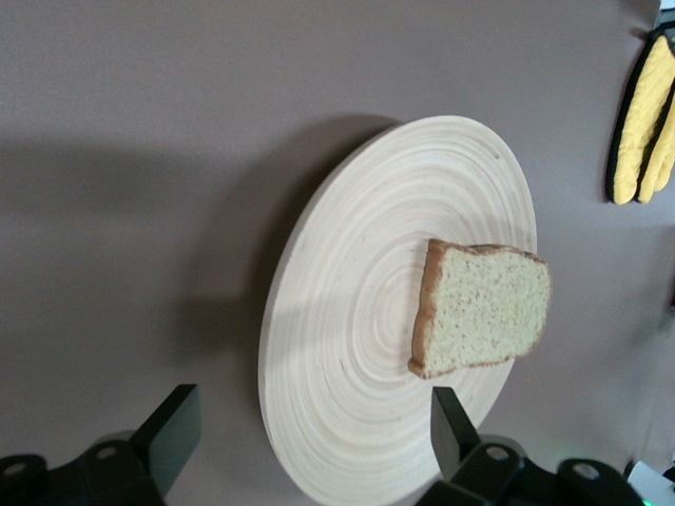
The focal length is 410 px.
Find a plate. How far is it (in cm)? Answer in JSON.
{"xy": [345, 408], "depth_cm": 30.7}
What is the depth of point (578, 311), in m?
0.622
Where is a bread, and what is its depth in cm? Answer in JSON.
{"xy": [483, 294], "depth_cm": 35.8}
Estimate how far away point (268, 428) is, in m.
0.237
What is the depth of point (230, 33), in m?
0.220
